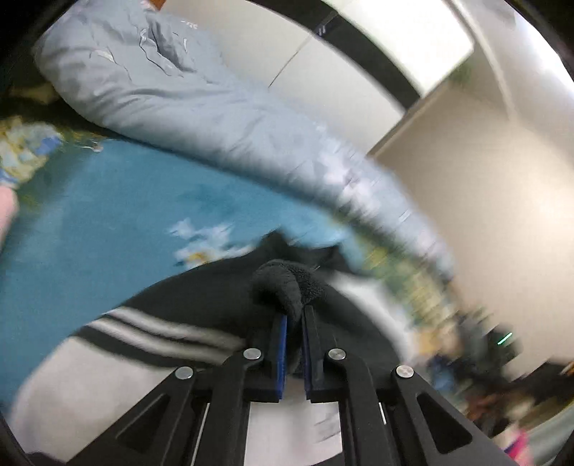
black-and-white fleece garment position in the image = 215,283
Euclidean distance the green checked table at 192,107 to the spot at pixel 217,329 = Not in the image.
